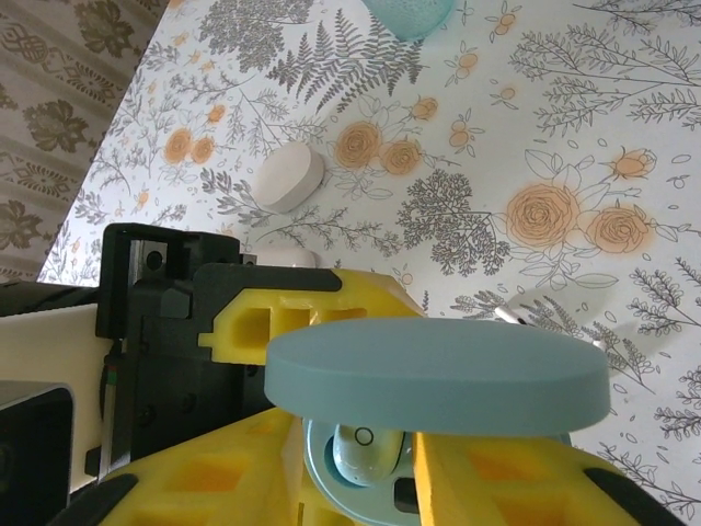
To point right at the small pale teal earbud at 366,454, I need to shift 2 millimeters to the right and 6 millimeters down.
